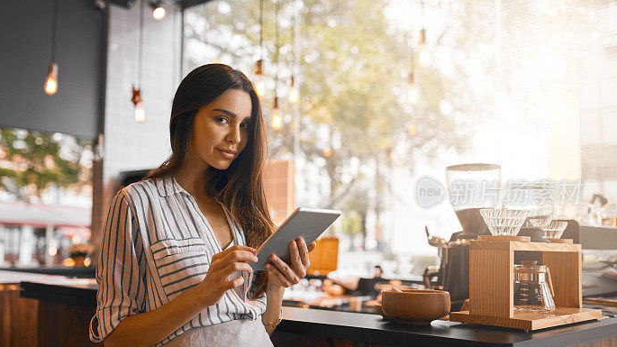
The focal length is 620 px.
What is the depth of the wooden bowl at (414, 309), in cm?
155.3
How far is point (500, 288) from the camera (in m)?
1.619
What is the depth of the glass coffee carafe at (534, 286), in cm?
174.5
